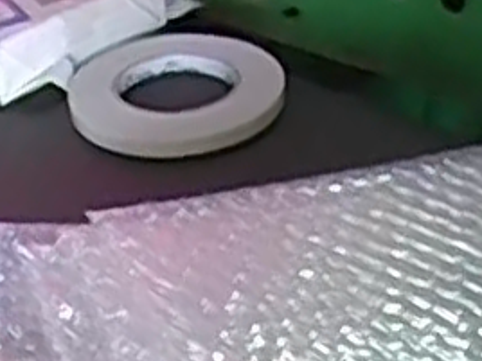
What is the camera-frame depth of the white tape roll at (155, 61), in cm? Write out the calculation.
Edges: (66, 93), (286, 93)
Real span parallel to the image plane ≈ 13.9 cm
Apparent span = 286 − 66 = 220 px
Focal length ≈ 1150 px
Distance from the camera = focal length × real span / apparent span = 1150 × 13.9 / 220 = 72.7 cm
